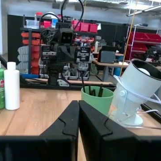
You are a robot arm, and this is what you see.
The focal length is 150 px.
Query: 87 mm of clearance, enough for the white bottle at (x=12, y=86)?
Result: Yes
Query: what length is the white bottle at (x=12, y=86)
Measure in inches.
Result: Probably 6 in.
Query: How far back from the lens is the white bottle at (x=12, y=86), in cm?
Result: It's about 48 cm away.
